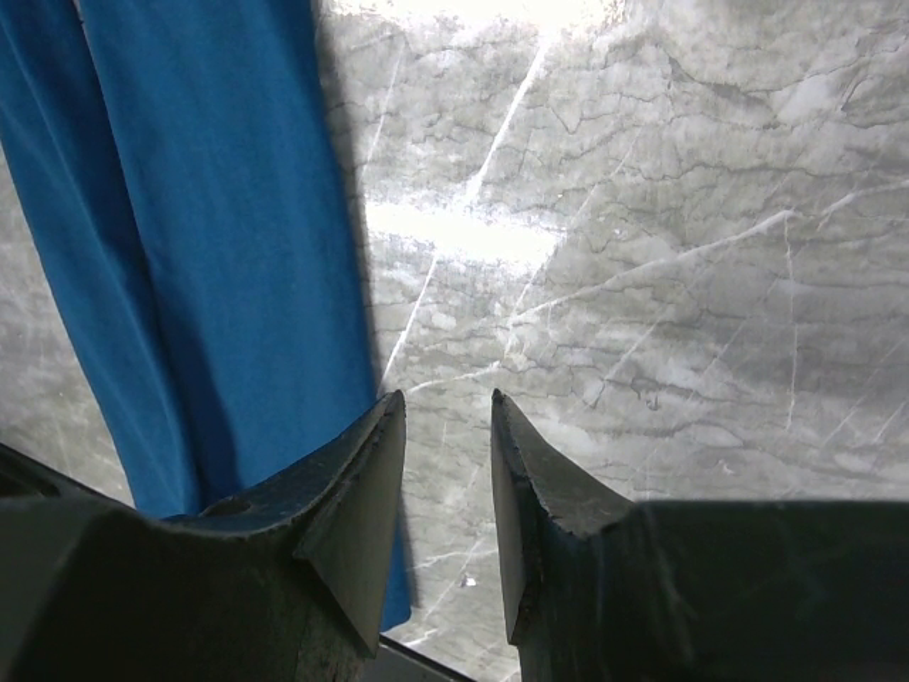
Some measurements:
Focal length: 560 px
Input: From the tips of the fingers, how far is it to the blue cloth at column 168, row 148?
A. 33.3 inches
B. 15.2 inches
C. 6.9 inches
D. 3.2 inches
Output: C. 6.9 inches
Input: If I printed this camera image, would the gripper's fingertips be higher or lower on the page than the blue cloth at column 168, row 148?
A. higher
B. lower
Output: B. lower
